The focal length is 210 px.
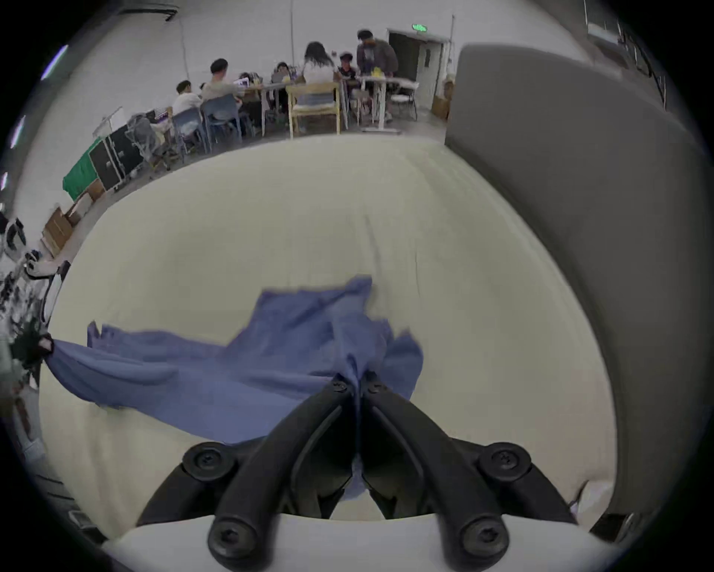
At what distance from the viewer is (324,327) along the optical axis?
10.17 inches

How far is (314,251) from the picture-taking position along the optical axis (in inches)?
13.68

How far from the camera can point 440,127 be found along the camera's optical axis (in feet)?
9.507

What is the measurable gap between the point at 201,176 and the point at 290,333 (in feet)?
2.445

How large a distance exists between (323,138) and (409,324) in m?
0.815

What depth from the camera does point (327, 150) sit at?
625 millimetres

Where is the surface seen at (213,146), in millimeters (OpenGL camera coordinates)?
(-2142, 2095, -2228)

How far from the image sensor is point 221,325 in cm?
26.8

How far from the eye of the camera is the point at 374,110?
98.66 inches

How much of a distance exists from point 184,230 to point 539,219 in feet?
2.940

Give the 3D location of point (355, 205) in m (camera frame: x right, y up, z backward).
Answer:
(-0.002, 0.170, -0.426)

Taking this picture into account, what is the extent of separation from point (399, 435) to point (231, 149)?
324.3 cm

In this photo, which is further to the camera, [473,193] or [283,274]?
[473,193]

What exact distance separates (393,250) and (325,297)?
0.146m

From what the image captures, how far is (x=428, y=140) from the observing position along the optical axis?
744mm

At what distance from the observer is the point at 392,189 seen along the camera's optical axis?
0.469 metres

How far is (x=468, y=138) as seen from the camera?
599 millimetres

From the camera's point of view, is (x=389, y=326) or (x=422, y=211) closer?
(x=389, y=326)

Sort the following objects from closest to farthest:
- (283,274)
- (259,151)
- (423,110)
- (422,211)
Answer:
(283,274), (422,211), (259,151), (423,110)

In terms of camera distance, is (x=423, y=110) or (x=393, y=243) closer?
(x=393, y=243)

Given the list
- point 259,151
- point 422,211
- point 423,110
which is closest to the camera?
point 422,211

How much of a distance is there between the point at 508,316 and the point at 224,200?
672 mm

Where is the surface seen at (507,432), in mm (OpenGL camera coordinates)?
(195, -189, -184)
